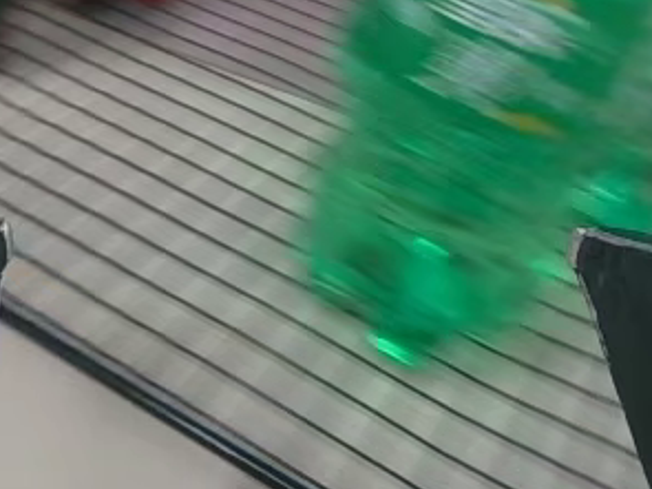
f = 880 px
i need the depth for the point at x=414, y=483
Tell me briefly. It's about 20.1 cm away.
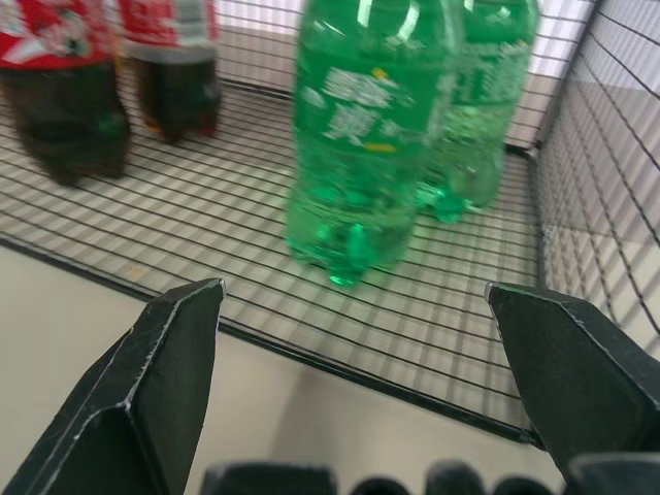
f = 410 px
i need the depth for the point at x=470, y=205
Tell me briefly. It's about 26.7 cm away.
